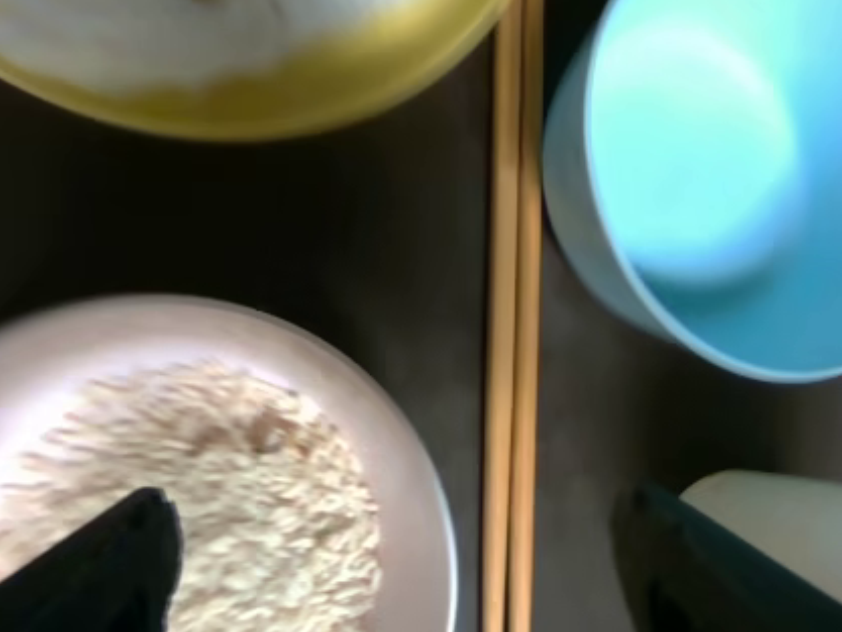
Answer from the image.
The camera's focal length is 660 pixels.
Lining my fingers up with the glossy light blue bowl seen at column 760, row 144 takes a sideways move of 0.121 m right.
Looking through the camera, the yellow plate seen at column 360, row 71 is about 0.168 m away.
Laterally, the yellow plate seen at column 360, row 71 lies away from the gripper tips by 0.007 m left.
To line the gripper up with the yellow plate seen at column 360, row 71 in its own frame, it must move 0.048 m up.
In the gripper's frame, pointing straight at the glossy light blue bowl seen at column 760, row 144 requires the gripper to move up.
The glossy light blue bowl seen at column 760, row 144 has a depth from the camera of 0.213 m.
